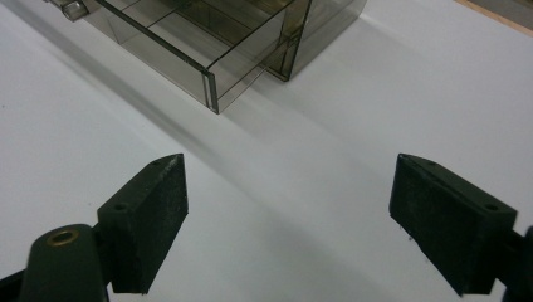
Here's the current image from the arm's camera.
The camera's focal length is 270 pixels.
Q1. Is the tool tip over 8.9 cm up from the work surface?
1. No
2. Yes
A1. 1

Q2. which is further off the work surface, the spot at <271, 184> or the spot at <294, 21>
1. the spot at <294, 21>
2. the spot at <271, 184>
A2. 1

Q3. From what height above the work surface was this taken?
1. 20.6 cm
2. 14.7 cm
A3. 2

